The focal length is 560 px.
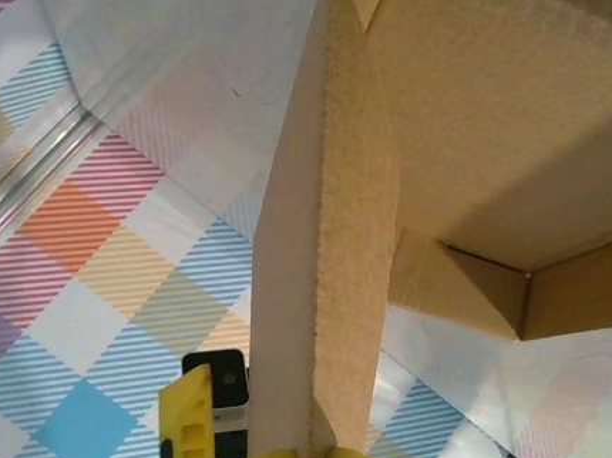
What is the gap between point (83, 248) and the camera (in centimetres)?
68.9

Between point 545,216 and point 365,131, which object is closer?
point 365,131

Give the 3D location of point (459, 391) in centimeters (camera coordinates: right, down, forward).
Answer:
(17.4, 18.5, 62.2)

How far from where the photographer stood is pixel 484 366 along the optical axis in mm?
493

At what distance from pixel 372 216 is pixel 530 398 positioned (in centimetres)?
44.1

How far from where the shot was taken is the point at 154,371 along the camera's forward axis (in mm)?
680

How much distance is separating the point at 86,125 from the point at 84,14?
0.28m

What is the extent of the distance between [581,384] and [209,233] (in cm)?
47.9

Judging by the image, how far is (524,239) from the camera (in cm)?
26.4

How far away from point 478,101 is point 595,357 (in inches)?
9.55

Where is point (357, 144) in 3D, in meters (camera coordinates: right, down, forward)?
(0.009, -0.015, 0.101)

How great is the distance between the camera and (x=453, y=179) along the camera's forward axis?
23.2cm

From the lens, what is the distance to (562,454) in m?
0.56

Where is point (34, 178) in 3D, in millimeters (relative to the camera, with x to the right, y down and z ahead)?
(-327, -60, 675)

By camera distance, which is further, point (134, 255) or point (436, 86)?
point (134, 255)

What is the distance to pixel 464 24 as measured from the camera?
151mm

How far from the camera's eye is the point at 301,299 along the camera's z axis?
100 mm

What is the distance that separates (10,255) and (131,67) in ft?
1.11

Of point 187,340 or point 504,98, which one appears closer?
point 504,98

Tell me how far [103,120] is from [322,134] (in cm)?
62.9

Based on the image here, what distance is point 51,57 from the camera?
564mm

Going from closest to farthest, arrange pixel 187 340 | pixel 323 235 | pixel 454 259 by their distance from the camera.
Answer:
pixel 323 235 → pixel 454 259 → pixel 187 340

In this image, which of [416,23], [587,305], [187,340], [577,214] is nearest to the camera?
[416,23]
